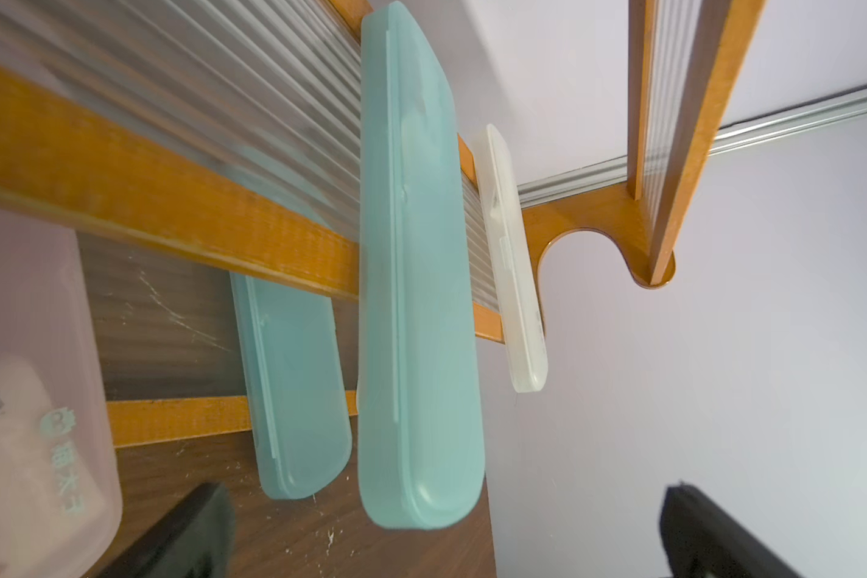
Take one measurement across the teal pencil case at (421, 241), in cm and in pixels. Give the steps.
Physical size ~ 19.8 cm
Opposite edges: (421, 31), (421, 528)
Size in pixels = 528 - 31 = 497 px
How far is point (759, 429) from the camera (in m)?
0.584
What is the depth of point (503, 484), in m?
0.703
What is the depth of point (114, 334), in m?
0.210
